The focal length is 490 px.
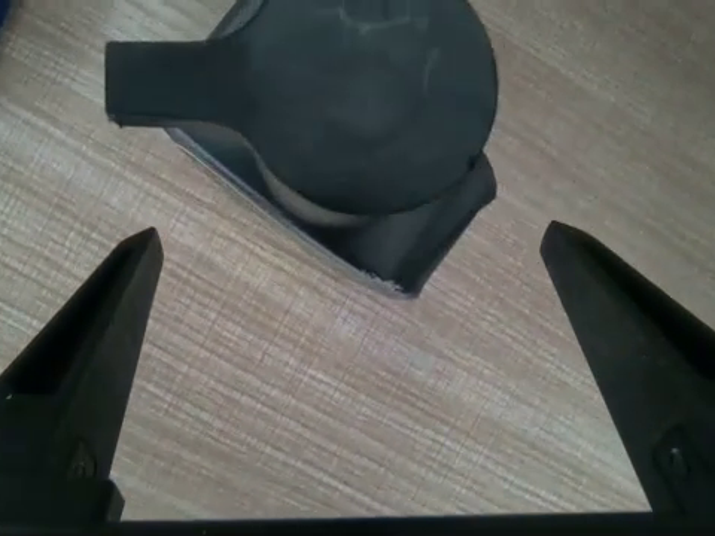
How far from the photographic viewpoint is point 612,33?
0.695 ft

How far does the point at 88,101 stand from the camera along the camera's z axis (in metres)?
0.174

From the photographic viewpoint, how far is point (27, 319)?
173 millimetres

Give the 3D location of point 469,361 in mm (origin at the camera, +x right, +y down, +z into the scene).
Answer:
(46, 38, 206)

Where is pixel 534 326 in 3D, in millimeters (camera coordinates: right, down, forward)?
(73, 25, 210)

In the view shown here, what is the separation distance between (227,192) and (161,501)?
4.90 inches

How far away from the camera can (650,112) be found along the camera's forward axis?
21.6cm

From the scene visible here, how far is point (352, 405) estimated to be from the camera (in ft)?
0.647

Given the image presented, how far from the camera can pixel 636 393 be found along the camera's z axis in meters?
0.091

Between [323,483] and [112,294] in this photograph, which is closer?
[112,294]

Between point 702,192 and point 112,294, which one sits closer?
point 112,294

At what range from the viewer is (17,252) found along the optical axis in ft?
0.562

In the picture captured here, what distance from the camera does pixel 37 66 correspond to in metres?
0.170

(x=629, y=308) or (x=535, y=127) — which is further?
(x=535, y=127)

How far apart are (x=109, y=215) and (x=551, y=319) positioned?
0.184 metres

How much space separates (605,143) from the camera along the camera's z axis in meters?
0.214

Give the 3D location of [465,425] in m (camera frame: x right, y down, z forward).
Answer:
(0.044, 0.065, 0.206)

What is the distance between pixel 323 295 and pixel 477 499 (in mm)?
107

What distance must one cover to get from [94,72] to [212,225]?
72 mm

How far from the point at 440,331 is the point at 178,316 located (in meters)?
0.105

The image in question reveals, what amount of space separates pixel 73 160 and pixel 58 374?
0.130 metres
